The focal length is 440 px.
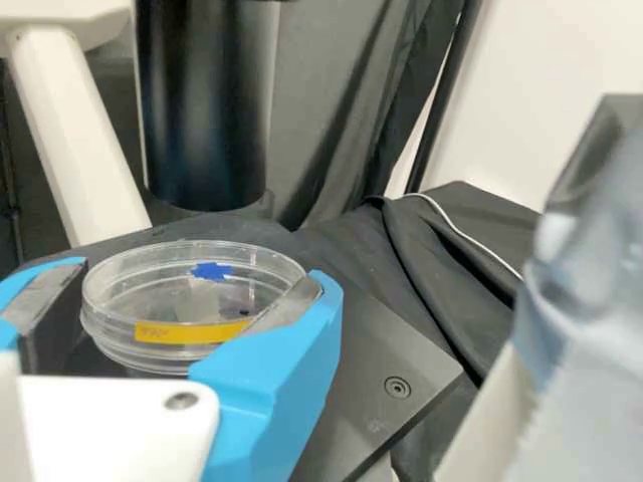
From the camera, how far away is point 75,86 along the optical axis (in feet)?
1.011

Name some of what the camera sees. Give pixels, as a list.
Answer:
- dark microscope stage (366,402)
- petri dish (192,300)

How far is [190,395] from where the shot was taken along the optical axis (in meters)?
0.068

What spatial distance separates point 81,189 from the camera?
29.4 centimetres

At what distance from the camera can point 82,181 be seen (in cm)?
29.5

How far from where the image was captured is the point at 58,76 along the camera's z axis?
1.000 feet

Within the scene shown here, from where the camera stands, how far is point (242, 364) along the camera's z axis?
7.8cm

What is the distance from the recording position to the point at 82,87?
0.311 meters
